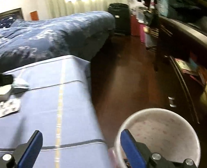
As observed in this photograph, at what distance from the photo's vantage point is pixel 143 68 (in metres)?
1.408

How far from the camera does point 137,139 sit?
383mm

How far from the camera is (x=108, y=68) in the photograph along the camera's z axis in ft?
4.615

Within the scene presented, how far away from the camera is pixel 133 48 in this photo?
76.79 inches

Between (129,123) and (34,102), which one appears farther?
(129,123)

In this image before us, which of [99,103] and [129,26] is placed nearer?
[99,103]

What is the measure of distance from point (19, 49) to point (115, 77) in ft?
3.067

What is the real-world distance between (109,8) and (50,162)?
2825 mm

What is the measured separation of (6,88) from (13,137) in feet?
0.521

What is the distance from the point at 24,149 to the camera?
0.225 feet

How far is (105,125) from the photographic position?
78.8cm

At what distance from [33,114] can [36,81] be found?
0.434 ft

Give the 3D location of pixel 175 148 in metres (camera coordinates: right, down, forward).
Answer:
(0.236, 0.187, 0.307)

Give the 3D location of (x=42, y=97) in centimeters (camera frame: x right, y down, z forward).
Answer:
(-13.3, 2.8, 25.0)

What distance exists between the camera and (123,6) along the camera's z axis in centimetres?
227.9

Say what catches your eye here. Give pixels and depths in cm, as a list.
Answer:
- round white plastic bin (162,126): 33.9 cm

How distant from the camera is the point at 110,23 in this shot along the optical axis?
63.10 inches

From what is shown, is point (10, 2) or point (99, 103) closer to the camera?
point (99, 103)
